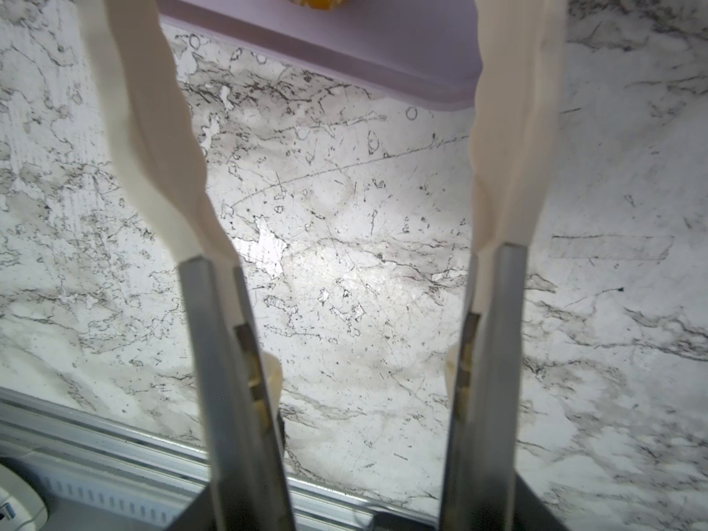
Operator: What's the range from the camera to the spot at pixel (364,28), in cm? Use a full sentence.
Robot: The camera sees the spot at pixel (364,28) at a depth of 12.6 centimetres.
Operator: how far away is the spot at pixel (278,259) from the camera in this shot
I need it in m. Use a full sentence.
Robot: In camera coordinates, the spot at pixel (278,259) has a depth of 0.181 metres.
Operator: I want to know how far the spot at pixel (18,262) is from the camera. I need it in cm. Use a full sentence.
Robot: Relative to the camera, the spot at pixel (18,262) sits at a depth of 21.3 centimetres.
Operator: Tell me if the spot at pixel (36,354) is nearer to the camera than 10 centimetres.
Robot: No
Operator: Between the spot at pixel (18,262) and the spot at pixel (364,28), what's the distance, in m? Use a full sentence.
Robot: Taking depth into account, the spot at pixel (18,262) and the spot at pixel (364,28) are 0.266 metres apart.
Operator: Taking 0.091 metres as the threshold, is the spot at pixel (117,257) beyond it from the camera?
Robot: Yes
